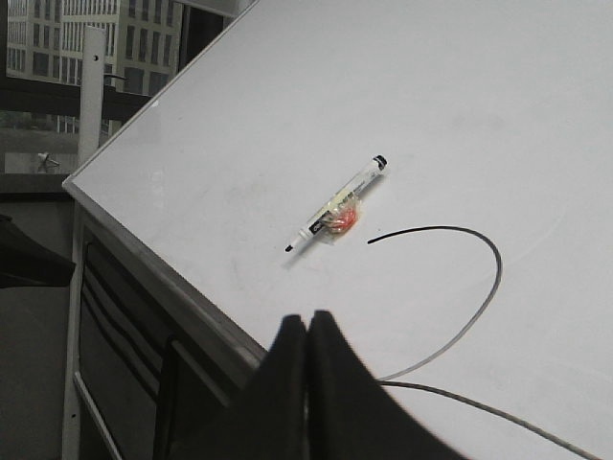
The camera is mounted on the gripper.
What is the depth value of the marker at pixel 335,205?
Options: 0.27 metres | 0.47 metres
0.47 metres
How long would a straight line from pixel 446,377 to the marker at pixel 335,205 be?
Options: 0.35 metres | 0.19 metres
0.19 metres
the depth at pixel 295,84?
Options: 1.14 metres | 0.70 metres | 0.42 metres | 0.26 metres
0.70 metres
